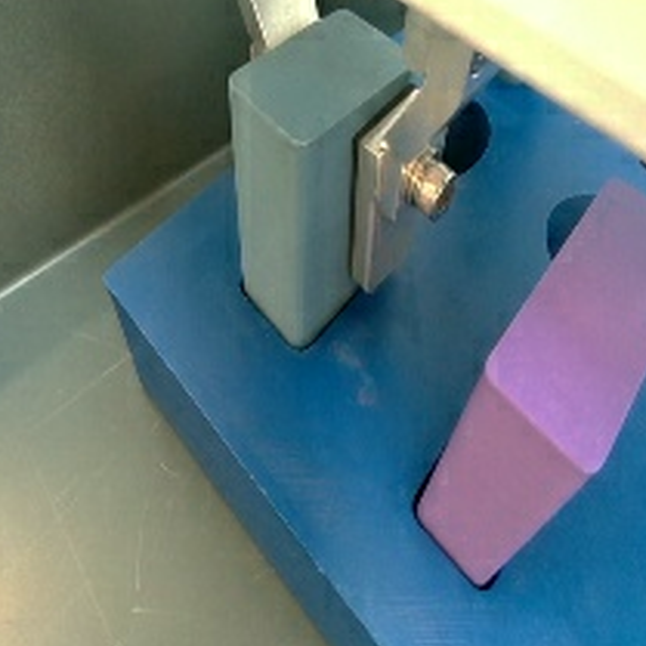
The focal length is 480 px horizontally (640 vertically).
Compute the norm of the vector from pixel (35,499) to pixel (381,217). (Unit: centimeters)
13.6 cm.
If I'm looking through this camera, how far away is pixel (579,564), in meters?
0.115 m.
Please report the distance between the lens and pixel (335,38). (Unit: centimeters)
11.8 cm.
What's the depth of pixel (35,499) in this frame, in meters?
0.162 m.
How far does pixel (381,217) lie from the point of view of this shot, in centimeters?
12.0 cm.
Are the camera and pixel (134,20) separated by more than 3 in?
Yes.
